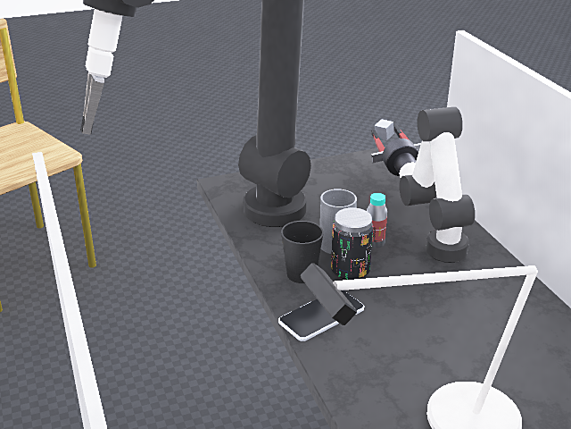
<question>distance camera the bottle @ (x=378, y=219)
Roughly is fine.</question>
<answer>1.6 m</answer>
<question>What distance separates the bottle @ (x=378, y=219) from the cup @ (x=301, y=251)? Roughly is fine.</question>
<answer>0.2 m</answer>
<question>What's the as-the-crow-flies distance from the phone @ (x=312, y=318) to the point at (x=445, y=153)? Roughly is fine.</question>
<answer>0.4 m</answer>
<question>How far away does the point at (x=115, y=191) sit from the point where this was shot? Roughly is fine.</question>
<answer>3.4 m</answer>
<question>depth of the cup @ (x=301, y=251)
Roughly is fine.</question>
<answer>1.5 m</answer>
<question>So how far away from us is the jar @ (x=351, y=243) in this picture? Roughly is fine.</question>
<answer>1.5 m</answer>
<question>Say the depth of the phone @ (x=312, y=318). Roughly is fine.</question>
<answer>1.4 m</answer>
